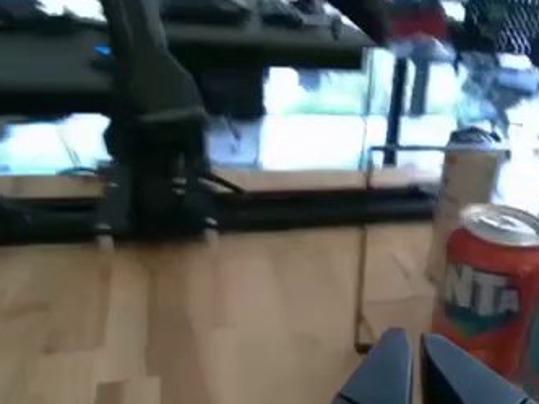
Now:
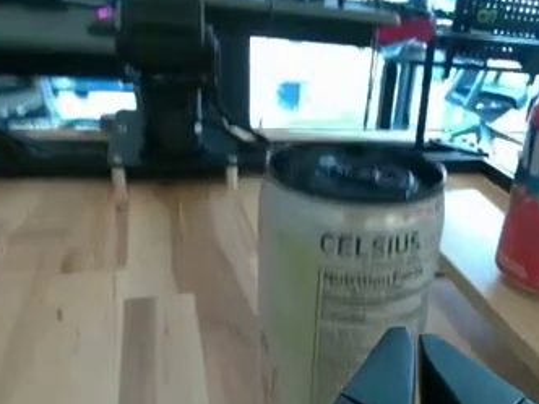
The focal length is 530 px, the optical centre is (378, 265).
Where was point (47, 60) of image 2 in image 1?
[53, 98]
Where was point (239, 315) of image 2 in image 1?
[197, 400]
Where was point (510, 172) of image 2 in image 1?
hidden
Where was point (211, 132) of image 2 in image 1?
[195, 188]
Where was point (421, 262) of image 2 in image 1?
out of view
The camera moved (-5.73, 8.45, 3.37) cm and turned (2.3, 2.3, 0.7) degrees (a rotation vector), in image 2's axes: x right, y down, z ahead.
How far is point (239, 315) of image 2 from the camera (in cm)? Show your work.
Match in image 1: (197, 400)
Lens distortion: small
Corrected for the turn = (197, 400) rotated by (-2.3, -2.3, -0.7) degrees = (173, 427)
Disparity in y = 427 - 315 = 112 px
Pixels from centre = 427 - 265 = 162 px
Depth = (focal length · move down - pixels from centre · move ahead) / disparity = (530 · 8.45 - 162 · 3.37) / 112 = (4478.5 - 545.94) / 112 = 3932.56 / 112 = 35.1 cm
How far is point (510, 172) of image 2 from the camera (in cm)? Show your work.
Match in image 1: hidden, so can't triangulate
Estimated depth ≈ 65.1 cm
